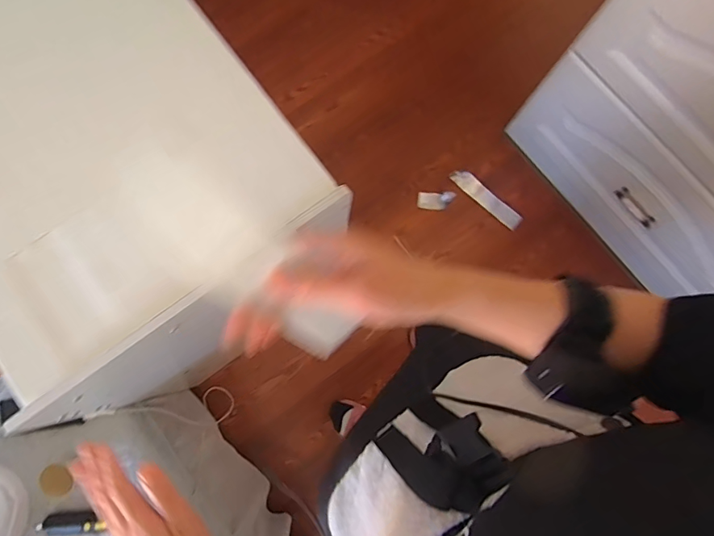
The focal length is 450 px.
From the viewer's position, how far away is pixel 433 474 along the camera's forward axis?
1.247ft

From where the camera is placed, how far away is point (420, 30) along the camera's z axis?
59.60 inches

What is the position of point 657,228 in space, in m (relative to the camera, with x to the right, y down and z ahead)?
(0.740, -0.097, 1.189)

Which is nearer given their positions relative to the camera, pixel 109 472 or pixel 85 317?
pixel 109 472

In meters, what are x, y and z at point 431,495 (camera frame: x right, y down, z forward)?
(0.059, 0.185, 0.375)

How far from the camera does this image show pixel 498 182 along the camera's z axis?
141.8 centimetres

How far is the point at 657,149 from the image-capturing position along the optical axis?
3.456 feet

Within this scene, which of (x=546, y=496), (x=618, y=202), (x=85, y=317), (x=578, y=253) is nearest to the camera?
(x=546, y=496)

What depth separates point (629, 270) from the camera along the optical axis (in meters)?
1.388

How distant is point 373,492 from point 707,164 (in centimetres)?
96.2

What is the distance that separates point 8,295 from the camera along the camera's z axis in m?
0.564

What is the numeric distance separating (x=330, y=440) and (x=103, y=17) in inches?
44.71

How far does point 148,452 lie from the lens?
2.610 ft

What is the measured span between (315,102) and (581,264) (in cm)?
94.9

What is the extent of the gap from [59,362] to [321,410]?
2.695 ft

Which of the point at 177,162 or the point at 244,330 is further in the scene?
the point at 177,162

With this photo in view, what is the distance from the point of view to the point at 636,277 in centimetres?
138.5

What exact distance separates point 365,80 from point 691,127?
847 millimetres

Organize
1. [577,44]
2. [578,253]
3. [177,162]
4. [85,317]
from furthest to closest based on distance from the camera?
[578,253] → [577,44] → [177,162] → [85,317]

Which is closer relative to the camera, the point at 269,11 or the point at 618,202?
the point at 618,202

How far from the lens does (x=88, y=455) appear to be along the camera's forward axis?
0.386 meters

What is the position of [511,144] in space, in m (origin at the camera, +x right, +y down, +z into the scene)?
(0.460, -0.372, 1.404)

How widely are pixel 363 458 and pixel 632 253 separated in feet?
3.614
